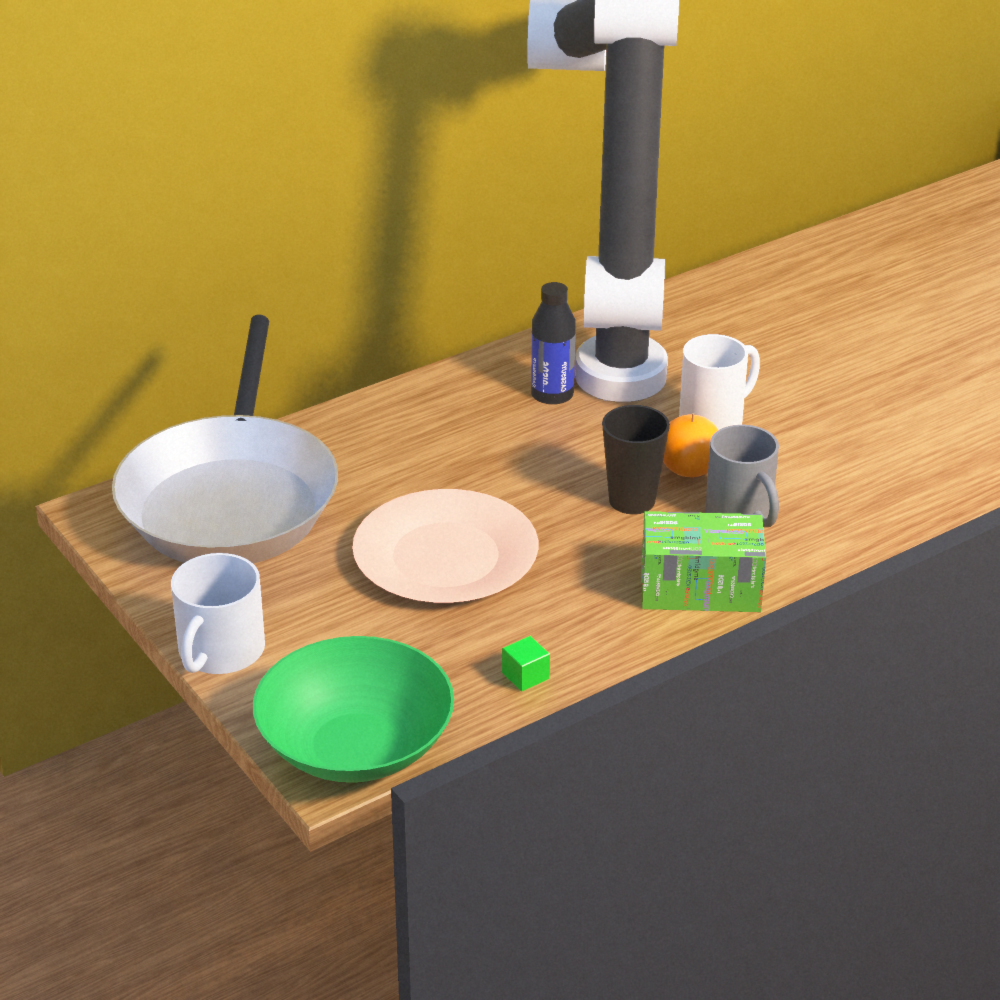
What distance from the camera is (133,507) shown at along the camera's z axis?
228.5 centimetres

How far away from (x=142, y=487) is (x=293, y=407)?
520 millimetres

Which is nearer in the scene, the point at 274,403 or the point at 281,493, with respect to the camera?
the point at 281,493

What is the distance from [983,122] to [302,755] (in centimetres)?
183.3

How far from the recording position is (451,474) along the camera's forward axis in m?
2.362

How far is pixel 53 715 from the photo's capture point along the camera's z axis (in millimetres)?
2844

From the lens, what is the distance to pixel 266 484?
2339 millimetres

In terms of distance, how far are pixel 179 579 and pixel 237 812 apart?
77.6 centimetres

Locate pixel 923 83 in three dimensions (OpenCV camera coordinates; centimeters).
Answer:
(63.4, -62.4, 320.4)

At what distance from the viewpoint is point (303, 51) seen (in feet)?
8.333

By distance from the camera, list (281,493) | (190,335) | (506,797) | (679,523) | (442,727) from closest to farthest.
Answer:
(506,797)
(442,727)
(679,523)
(281,493)
(190,335)

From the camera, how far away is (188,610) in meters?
2.054

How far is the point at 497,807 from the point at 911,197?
1416mm

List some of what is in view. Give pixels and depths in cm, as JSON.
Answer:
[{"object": "pan", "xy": [227, 478], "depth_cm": 234.8}, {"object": "cup", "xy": [634, 456], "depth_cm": 224.8}]

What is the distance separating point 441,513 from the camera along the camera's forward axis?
2291 millimetres

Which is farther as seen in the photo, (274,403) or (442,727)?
(274,403)

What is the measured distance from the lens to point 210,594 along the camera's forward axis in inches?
84.13

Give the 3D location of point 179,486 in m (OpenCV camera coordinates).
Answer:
(-0.350, -0.015, 2.336)
